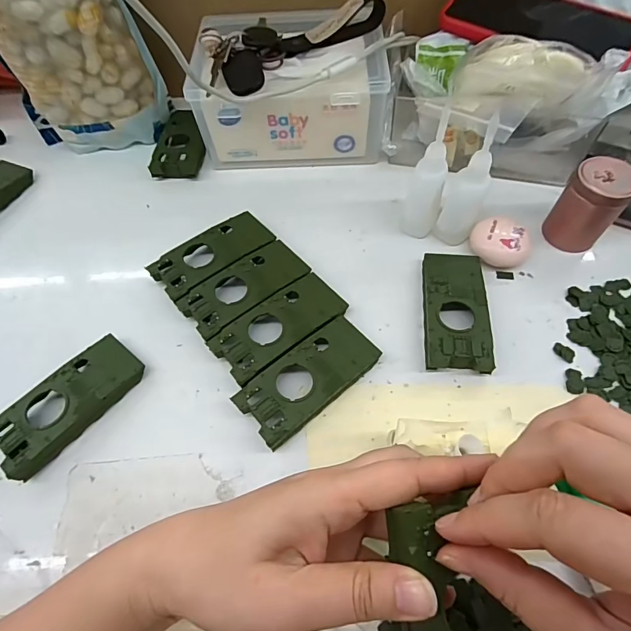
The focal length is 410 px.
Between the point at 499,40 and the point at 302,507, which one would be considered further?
the point at 499,40

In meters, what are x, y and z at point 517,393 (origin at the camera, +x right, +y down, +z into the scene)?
(0.144, 0.056, 0.291)

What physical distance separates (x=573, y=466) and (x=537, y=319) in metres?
0.215

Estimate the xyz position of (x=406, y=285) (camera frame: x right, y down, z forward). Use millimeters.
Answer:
(76, -25, 342)

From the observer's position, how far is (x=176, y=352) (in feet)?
1.063

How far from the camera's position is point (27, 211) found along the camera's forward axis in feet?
1.353

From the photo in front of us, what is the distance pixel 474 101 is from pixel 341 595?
357mm

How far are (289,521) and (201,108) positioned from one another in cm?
35.5

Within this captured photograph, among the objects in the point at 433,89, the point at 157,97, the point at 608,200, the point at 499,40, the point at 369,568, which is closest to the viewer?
the point at 369,568

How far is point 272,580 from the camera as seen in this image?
155mm

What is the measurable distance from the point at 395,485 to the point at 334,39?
1.278 feet

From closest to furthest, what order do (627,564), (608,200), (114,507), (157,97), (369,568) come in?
(627,564) < (369,568) < (114,507) < (608,200) < (157,97)

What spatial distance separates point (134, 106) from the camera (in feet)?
1.380

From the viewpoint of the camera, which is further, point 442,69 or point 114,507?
point 442,69

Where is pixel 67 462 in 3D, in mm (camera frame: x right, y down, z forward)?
(-171, 102, 283)

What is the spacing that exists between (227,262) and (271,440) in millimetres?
157

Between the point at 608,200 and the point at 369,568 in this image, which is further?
the point at 608,200

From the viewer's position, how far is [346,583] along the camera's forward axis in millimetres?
155

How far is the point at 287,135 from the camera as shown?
39.6 cm

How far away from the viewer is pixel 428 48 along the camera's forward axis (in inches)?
15.58

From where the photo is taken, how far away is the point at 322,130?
15.46 inches

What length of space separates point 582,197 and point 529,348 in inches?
4.91

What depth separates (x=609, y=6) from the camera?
37.3cm
